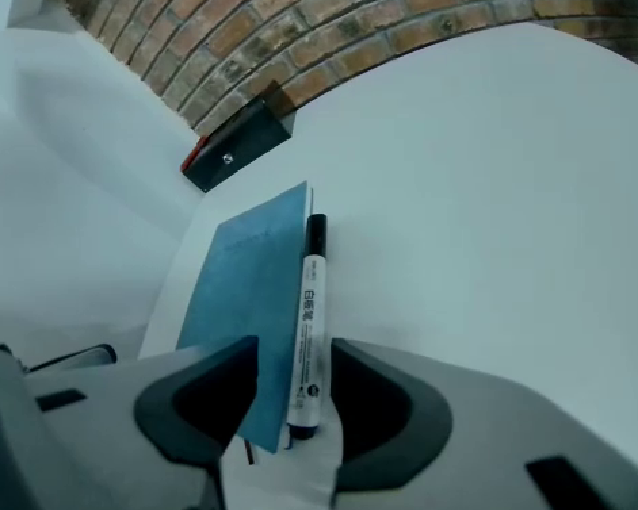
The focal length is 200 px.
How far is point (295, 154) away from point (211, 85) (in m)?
0.30

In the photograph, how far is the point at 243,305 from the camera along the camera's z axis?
0.506 ft

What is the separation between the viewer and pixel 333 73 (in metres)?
0.32

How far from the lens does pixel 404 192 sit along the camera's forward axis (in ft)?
0.47

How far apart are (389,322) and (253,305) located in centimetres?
9.8

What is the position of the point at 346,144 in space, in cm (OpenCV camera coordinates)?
(3.3, -12.5, 21.3)

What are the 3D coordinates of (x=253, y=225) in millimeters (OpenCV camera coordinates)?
(-68, -31, 204)

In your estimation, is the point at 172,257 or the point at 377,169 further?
the point at 172,257

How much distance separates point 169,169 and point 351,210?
42.3 cm

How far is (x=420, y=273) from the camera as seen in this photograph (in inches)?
4.35

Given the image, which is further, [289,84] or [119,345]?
[289,84]

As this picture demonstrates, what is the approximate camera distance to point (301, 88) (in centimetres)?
34.7

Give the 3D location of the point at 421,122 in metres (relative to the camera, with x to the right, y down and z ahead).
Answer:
(0.103, -0.126, 0.168)

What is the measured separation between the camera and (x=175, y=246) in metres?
0.35

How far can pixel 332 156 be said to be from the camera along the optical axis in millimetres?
213

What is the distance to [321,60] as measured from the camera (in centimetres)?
29.9

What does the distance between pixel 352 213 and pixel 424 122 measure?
12.2 centimetres

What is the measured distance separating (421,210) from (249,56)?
0.44 m

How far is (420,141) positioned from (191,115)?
0.50 meters

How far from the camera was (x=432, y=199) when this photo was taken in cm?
12.7

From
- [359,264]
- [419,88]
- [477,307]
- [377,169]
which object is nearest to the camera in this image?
[477,307]

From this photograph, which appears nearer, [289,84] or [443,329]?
[443,329]

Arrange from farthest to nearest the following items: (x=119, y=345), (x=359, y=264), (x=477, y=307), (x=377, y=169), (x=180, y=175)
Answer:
1. (x=180, y=175)
2. (x=119, y=345)
3. (x=377, y=169)
4. (x=359, y=264)
5. (x=477, y=307)
